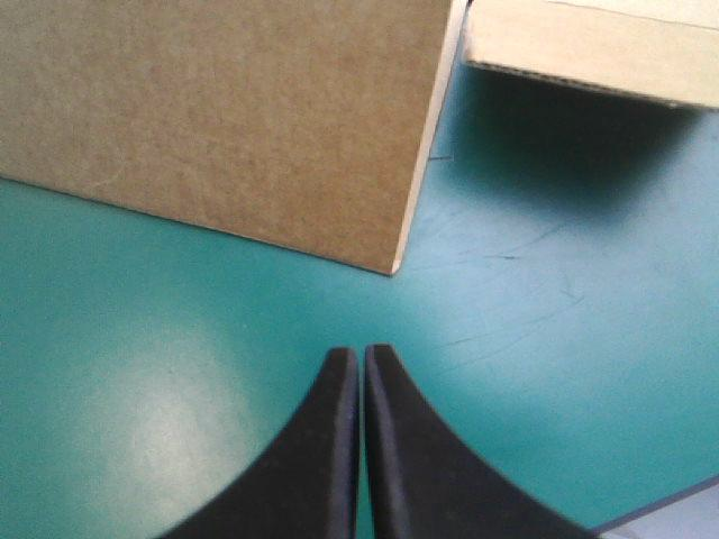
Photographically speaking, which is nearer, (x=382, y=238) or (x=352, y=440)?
(x=352, y=440)

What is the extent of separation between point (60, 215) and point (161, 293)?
4.7 centimetres

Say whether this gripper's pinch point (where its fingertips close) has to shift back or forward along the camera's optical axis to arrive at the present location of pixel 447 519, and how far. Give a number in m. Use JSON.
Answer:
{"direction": "back", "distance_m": 0.060}

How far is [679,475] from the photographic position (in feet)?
0.57

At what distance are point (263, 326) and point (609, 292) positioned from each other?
4.49 inches

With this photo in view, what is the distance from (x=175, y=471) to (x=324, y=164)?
0.369 feet

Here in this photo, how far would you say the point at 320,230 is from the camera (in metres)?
0.18

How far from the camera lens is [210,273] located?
19.1 cm

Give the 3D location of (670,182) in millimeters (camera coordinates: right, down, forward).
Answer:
(103, -19, 184)

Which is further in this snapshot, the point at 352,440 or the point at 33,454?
the point at 33,454

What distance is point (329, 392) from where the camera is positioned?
0.310ft

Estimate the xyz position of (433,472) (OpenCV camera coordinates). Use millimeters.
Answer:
(10, 30, 72)

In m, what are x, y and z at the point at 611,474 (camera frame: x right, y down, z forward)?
(0.079, 0.072, 0.174)

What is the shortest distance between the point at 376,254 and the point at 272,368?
2.05 inches

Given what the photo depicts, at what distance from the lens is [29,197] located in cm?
19.9

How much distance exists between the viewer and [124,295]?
0.19 metres

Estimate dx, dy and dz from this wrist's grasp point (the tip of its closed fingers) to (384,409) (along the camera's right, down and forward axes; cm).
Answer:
(0.3, -0.5, -3.1)

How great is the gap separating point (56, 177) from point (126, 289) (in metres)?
0.04

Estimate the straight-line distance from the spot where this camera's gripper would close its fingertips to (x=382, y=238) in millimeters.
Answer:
62

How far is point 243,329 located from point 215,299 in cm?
1.4

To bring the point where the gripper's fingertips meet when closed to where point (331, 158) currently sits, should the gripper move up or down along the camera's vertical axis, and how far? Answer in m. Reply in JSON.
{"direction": "up", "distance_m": 0.055}

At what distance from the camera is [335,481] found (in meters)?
0.07

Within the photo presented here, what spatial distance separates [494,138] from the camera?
0.19 m

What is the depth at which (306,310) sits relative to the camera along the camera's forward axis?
0.19 metres
